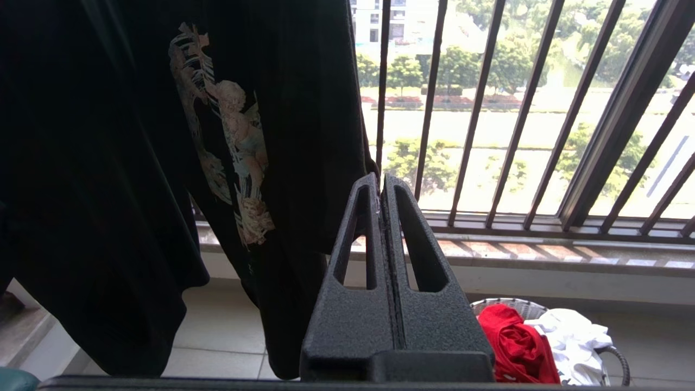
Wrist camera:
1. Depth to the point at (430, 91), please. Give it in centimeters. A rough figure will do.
94 cm
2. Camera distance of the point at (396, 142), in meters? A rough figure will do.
1.06 m
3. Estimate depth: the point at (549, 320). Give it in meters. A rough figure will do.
0.89 m
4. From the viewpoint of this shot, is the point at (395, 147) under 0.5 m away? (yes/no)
no
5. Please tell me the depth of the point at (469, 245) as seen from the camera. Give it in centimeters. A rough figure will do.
118 cm
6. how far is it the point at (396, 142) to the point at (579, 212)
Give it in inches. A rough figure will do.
25 in
